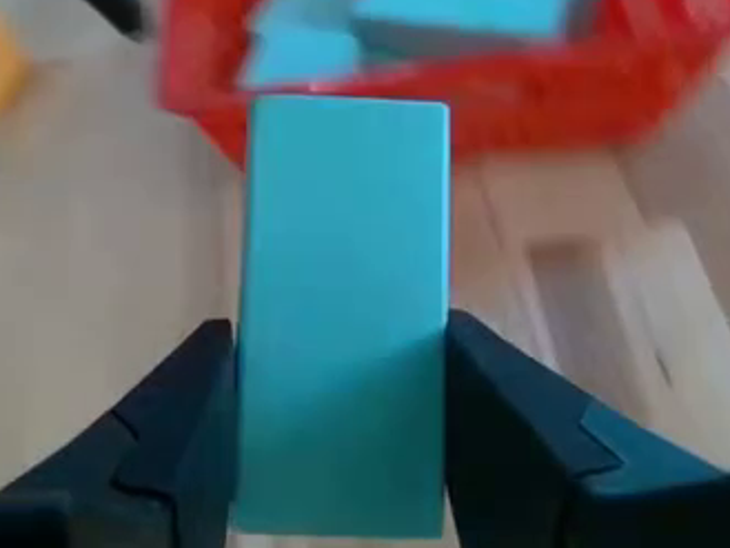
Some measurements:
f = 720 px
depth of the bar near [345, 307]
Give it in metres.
0.095 m
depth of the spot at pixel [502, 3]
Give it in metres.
0.214 m
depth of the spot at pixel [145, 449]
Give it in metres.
0.065 m
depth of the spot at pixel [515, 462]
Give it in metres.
0.072 m
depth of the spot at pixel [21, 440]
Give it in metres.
0.200 m
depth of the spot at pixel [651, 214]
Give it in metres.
0.218 m
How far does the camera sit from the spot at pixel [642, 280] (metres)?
0.209 m
